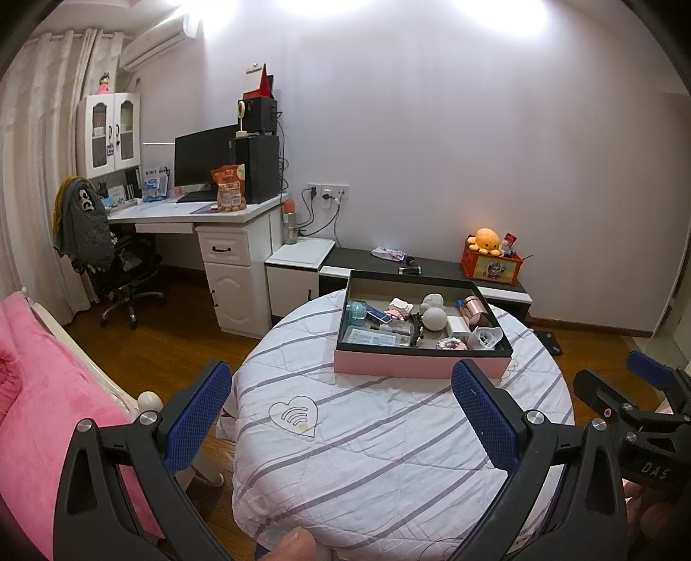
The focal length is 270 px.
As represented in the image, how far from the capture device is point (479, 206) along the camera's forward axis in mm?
1379

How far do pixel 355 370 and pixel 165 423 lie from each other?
345 mm

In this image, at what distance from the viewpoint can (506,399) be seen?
73 mm

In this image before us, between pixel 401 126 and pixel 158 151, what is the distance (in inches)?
74.27

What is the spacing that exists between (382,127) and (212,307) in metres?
1.593

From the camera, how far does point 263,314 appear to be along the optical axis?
146.0 cm

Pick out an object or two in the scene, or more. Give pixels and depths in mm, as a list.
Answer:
- office chair (125, 268): 1340 mm
- teal container (356, 311): 458 mm
- pink box (419, 365): 368 mm
- white ball (433, 319): 463 mm
- round table (372, 453): 270 mm
- white desk (194, 212): 1224 mm

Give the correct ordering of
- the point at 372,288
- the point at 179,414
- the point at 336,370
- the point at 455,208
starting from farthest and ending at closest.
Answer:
the point at 455,208
the point at 372,288
the point at 336,370
the point at 179,414

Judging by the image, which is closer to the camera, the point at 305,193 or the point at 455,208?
the point at 455,208

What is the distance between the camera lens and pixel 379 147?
135.3cm

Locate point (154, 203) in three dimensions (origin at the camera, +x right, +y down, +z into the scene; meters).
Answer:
(-1.407, -0.616, 1.604)

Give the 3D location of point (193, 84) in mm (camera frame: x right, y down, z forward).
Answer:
(-1069, -1465, 1305)

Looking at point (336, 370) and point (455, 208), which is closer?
point (336, 370)

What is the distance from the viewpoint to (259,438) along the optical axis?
28.2 centimetres

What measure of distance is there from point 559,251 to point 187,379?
2.408 meters

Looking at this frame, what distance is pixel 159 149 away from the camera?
5.261 feet

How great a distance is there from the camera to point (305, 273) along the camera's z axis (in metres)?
1.376

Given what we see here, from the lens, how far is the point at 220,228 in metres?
1.169
